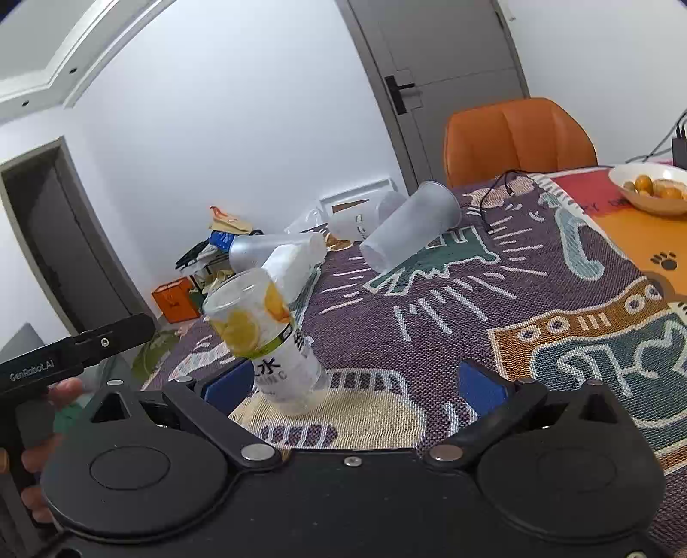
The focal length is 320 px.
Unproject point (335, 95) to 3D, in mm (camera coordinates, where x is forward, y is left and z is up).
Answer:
(1562, 101, 1054)

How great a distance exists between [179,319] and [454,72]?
104.96 inches

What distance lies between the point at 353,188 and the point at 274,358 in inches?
67.50

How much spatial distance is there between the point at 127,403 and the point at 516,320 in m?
0.299

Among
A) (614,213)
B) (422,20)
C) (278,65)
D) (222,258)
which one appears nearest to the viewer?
(614,213)

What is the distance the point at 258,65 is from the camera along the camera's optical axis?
1.497 m

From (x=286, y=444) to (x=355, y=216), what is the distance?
1.221ft

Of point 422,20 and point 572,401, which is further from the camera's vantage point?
point 422,20

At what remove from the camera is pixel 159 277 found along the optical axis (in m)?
2.394

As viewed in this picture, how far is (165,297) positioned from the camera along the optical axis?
2.329 meters

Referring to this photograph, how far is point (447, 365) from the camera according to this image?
265mm

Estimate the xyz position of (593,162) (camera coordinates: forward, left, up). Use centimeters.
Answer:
(64.6, -65.5, 33.7)

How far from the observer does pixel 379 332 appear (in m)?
0.338

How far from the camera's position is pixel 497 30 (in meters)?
1.189

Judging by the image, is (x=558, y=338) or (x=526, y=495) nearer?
(x=526, y=495)

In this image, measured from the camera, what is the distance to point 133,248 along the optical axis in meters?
2.281

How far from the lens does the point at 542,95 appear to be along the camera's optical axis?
3.918 feet

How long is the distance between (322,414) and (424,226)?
11.26 inches

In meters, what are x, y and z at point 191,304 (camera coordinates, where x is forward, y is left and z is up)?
(2.281, 1.262, -0.148)

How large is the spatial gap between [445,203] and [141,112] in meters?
2.320

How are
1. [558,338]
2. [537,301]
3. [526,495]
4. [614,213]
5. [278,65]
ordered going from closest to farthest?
[526,495] < [558,338] < [537,301] < [614,213] < [278,65]

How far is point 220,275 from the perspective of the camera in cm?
211.5

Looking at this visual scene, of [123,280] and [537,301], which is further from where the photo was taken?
[123,280]
